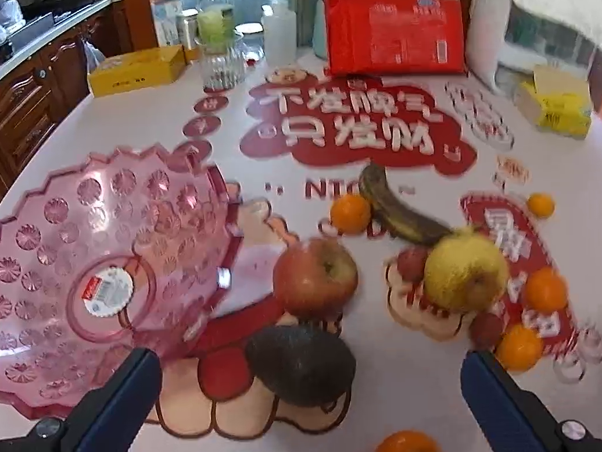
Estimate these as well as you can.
Which lies at a shorter distance from the camera: the glossy red apple seen at <314, 274> or the pink translucent plastic bowl? glossy red apple
How wide does the glossy red apple seen at <314, 274> measure? Give it in cm. Number only. 6.4
For the log: distance between the glossy red apple seen at <314, 274> and the pink translucent plastic bowl seen at <149, 214>? Give it in cm. Number only. 18.9
